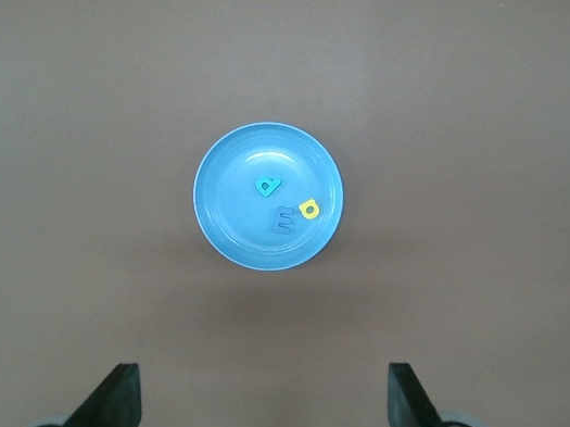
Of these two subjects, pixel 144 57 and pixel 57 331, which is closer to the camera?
pixel 144 57

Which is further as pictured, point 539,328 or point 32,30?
point 539,328

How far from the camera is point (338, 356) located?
618 mm

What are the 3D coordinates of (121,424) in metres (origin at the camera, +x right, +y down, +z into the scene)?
(-0.052, 0.067, 0.134)

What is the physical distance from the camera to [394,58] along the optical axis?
550 mm

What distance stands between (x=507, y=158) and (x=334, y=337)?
1.146 feet

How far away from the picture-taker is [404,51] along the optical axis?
0.549m

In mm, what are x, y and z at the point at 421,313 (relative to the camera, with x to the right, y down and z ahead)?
(199, 145, 606)

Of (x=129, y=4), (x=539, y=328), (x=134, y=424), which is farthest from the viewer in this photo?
(x=539, y=328)

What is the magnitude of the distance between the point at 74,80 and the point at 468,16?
20.71 inches

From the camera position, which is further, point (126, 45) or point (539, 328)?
point (539, 328)

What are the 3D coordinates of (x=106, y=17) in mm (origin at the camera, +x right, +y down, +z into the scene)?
(-231, -254, 547)

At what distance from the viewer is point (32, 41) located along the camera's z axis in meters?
0.553

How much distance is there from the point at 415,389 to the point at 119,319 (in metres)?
0.570

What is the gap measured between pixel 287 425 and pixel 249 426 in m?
0.058

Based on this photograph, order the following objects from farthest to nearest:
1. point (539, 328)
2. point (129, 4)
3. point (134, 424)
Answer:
point (539, 328) > point (129, 4) > point (134, 424)

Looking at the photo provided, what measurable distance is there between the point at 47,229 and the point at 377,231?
1.520ft

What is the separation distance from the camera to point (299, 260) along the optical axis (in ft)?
1.867

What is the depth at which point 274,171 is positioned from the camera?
22.50 inches

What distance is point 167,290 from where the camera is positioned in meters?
0.605

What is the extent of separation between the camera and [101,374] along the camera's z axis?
2.057 feet

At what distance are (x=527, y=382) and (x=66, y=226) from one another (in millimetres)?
711

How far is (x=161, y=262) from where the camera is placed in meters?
0.598
